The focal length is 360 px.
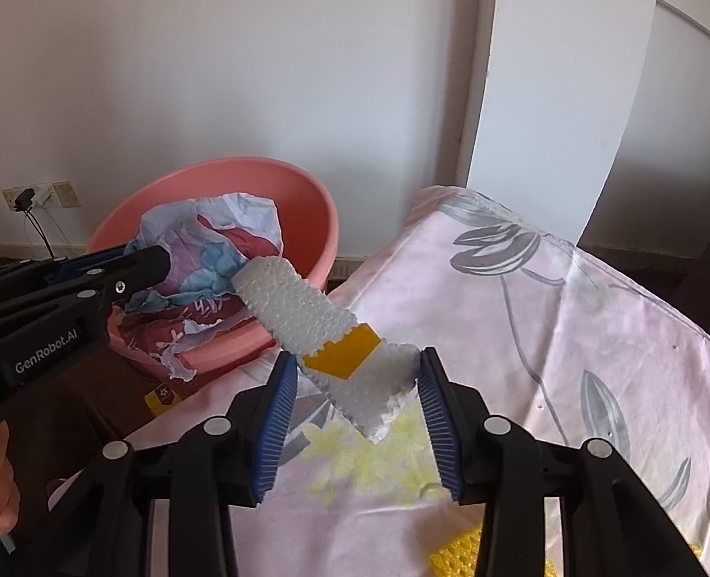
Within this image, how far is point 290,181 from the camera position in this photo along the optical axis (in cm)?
31.2

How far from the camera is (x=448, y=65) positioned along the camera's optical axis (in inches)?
19.73

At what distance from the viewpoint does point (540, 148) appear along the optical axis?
0.488 meters

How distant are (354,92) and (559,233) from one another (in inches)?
18.71

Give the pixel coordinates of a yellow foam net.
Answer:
(457, 574)

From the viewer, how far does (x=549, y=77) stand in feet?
1.299

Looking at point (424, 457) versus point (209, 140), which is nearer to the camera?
point (424, 457)

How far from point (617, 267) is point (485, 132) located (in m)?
0.821

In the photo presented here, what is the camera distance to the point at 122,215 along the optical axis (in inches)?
11.02

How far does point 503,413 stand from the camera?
199 millimetres

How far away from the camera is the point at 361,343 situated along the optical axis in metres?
0.123

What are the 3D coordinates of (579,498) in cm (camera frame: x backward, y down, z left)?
(-5.8, 4.8, -5.0)

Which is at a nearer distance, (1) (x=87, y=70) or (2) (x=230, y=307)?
(2) (x=230, y=307)

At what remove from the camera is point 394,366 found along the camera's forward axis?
11.7 centimetres

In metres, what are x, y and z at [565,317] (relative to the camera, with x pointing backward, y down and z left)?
(-0.242, 0.025, -0.164)

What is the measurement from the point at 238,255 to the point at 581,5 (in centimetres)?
54.4

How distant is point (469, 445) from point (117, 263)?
14.9 cm

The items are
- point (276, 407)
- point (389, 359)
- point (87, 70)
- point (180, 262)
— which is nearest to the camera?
point (276, 407)
